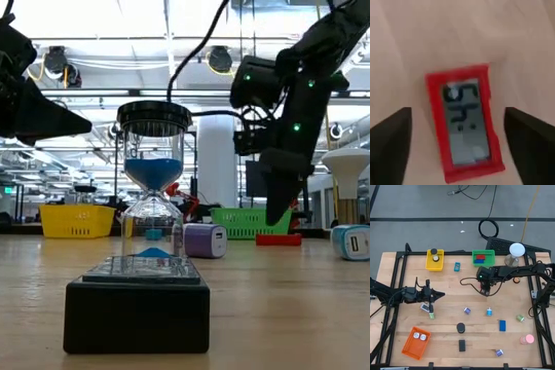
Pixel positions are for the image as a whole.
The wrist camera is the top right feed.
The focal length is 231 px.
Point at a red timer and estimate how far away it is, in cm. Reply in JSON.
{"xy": [464, 122], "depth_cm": 13.5}
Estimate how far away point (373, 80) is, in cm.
13.9
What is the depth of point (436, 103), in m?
0.134
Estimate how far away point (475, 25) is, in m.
0.142
